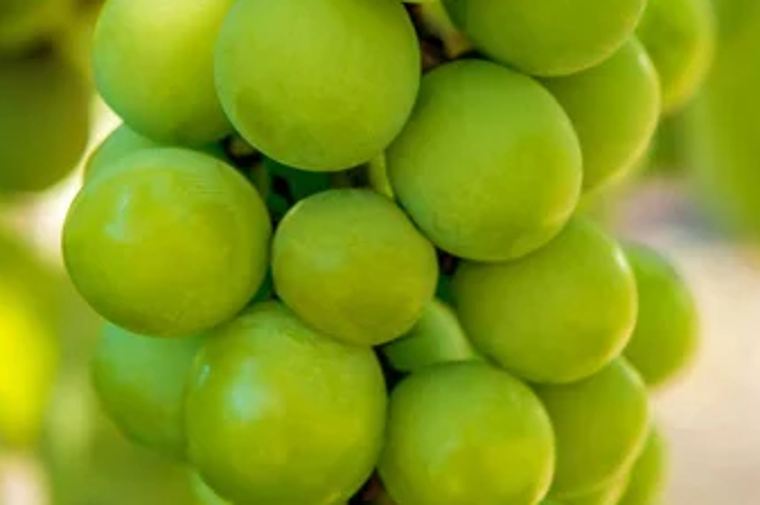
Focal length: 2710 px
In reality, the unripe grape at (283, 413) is 20 millimeters wide.
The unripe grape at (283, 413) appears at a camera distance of 264 millimeters.
